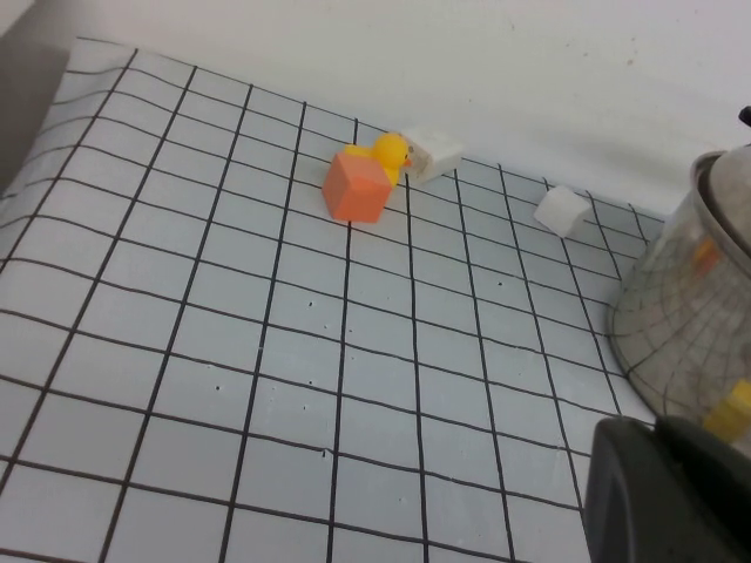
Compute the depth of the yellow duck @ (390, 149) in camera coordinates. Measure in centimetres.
The depth is 58.3 centimetres.
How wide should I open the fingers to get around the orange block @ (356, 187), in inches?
Best guess: 2.0 inches.
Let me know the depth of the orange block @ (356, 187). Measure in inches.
I'd estimate 20.6 inches.
